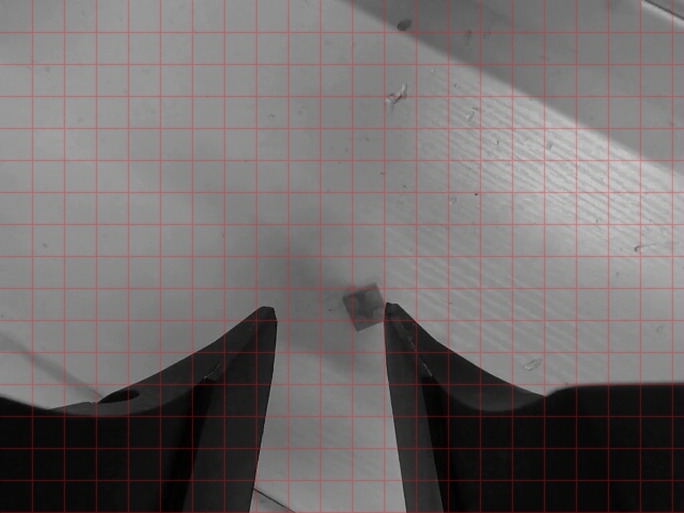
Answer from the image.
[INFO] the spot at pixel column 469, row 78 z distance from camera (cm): 16.0
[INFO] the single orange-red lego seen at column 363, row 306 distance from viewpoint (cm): 17.7
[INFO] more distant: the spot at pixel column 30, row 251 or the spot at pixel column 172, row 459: spot at pixel column 30, row 251
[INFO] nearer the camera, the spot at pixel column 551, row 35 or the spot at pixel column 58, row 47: spot at pixel column 551, row 35
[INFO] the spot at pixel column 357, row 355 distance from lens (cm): 18.0
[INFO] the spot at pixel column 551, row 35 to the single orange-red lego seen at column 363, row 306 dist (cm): 12.5
